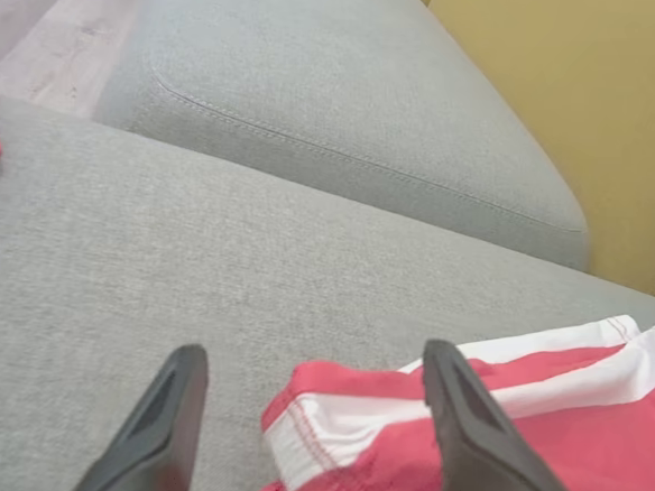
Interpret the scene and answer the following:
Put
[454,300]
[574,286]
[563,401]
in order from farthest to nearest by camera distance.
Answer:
1. [574,286]
2. [454,300]
3. [563,401]

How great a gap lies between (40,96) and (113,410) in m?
1.034

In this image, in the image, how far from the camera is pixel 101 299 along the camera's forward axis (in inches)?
8.30

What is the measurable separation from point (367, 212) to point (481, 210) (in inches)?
9.75

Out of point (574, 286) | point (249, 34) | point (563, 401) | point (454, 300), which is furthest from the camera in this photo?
point (249, 34)

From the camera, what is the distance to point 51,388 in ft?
0.563

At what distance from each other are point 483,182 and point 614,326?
0.976ft

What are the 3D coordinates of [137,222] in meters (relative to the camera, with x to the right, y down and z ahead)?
(-0.090, -0.011, 0.260)

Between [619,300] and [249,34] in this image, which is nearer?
[619,300]

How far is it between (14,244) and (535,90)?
886mm

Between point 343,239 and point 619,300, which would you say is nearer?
point 343,239

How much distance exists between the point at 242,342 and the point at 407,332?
0.288ft

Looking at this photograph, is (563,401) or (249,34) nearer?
(563,401)

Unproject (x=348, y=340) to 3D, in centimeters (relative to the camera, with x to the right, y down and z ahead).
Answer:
(0.9, 4.3, 24.5)

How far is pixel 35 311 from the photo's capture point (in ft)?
0.638

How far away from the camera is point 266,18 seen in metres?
0.660

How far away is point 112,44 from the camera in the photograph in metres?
1.342

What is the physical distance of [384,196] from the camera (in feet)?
1.812

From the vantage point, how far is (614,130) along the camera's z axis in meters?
0.742

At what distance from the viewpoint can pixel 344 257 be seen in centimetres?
30.7

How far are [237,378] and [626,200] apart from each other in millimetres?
636

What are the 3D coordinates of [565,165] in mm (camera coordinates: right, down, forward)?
(337, -112, 800)

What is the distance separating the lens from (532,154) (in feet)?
2.363
